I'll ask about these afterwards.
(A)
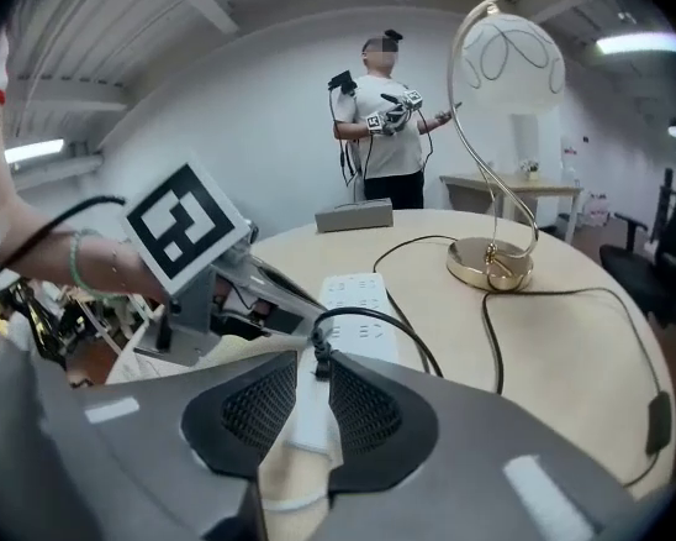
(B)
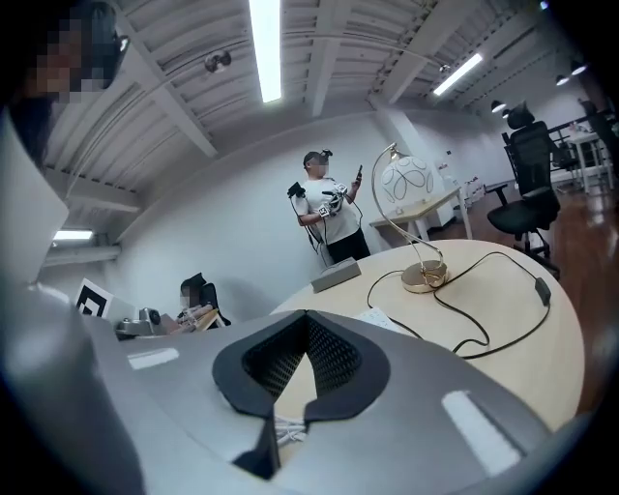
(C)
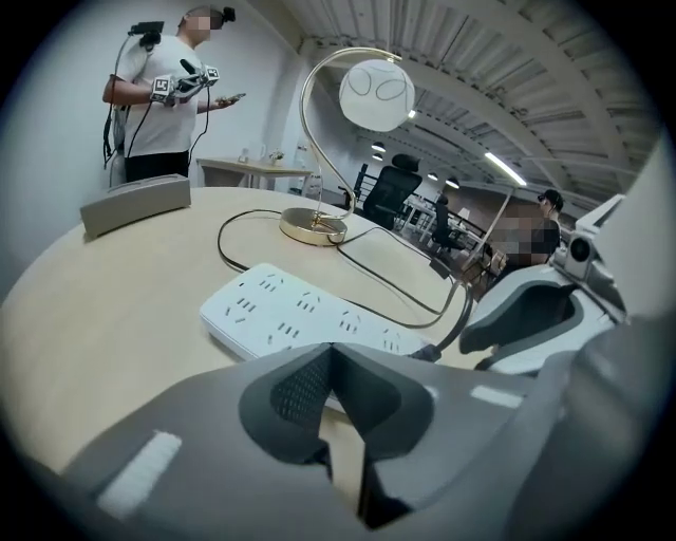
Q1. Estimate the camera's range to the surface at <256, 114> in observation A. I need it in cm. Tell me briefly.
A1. Close to 122.9 centimeters.

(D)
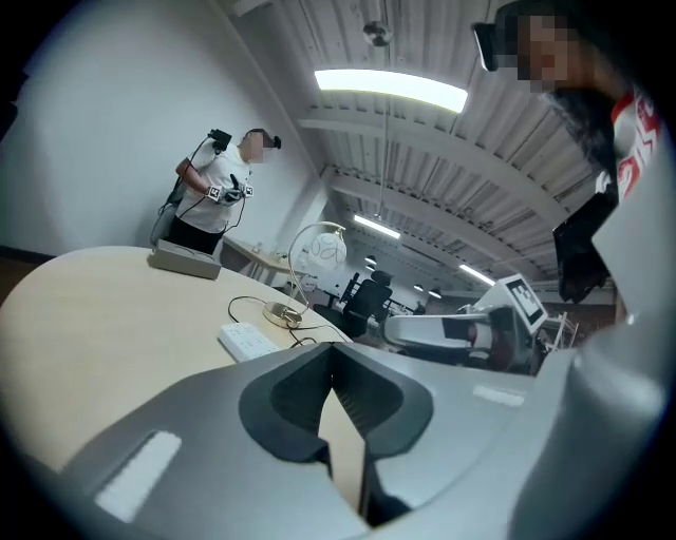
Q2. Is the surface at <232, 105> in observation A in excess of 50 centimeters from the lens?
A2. Yes.

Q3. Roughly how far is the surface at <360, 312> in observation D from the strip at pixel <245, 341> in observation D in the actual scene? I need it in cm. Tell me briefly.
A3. Close to 152.5 centimeters.

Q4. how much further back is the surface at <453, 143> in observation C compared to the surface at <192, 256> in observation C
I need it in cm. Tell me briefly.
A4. Close to 248.6 centimeters.

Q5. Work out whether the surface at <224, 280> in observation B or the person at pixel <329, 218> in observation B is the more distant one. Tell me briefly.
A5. My answer is the surface at <224, 280> in observation B.

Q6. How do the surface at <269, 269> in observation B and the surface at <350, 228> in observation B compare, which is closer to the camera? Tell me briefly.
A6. The surface at <350, 228> in observation B is in front.

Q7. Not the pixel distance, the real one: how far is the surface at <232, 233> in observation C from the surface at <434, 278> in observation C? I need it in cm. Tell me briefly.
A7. It comes to 41.5 centimeters.

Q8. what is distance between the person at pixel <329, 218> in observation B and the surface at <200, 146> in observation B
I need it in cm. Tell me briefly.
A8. My estimate is 184.8 centimeters.

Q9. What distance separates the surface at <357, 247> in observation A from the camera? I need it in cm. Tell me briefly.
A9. 44.2 centimeters or so.

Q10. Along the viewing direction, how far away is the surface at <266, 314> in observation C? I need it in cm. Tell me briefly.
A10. Depth: 11.6 centimeters.

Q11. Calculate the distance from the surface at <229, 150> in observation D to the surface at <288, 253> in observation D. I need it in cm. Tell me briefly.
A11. roughly 86.1 centimeters

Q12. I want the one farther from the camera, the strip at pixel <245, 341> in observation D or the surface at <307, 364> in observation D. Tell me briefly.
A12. I think the strip at pixel <245, 341> in observation D.

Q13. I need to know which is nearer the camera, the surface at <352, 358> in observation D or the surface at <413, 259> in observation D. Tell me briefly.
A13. Going with the surface at <352, 358> in observation D.

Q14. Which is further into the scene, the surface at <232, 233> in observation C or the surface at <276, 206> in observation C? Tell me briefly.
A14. the surface at <276, 206> in observation C

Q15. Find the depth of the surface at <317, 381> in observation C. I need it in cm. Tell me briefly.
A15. About 8.7 centimeters from the camera.

